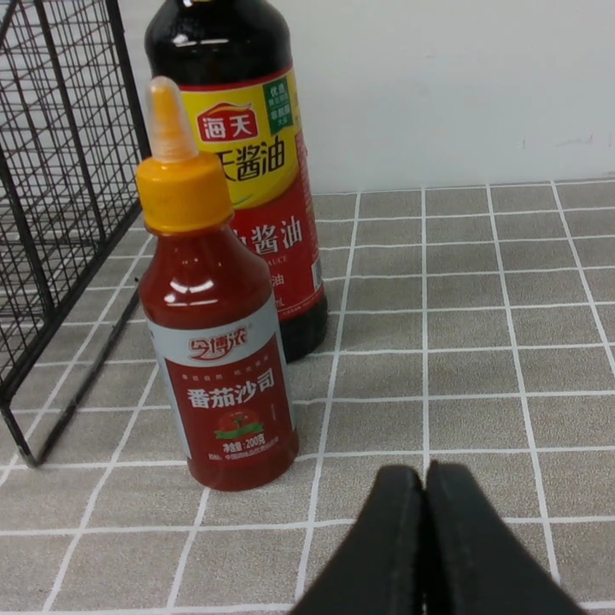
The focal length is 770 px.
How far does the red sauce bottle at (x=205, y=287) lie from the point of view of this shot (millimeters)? 288 mm
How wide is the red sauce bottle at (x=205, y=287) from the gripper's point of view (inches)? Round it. 2 in
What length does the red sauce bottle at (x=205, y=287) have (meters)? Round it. 0.17 m
